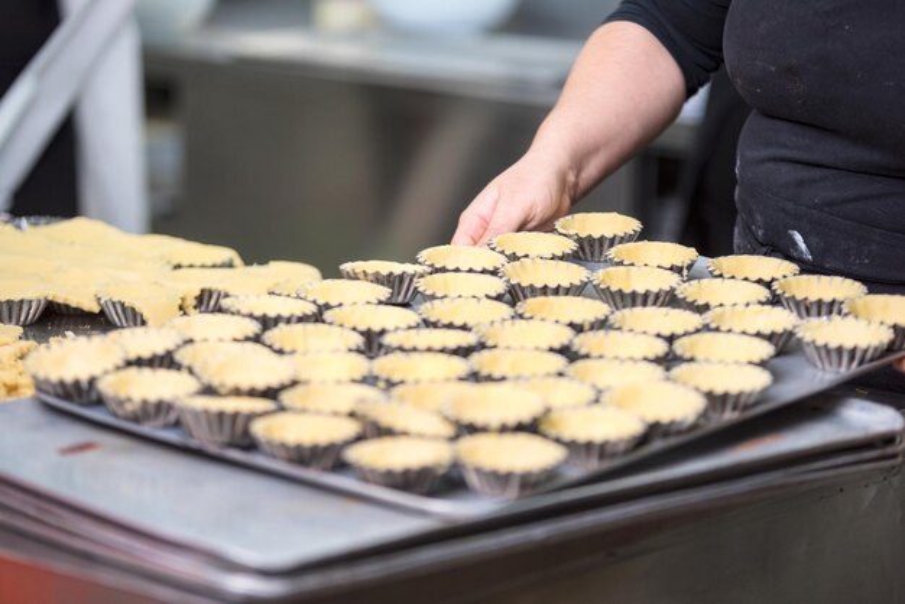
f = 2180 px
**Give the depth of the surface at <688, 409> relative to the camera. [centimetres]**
147.8 cm

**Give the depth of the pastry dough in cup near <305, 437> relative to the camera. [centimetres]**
140.3 cm

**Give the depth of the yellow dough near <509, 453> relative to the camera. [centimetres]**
138.7 cm

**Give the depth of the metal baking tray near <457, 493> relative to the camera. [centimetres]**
139.7 cm

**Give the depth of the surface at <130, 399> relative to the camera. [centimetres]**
148.0 cm

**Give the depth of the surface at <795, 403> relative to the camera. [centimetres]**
160.2 cm

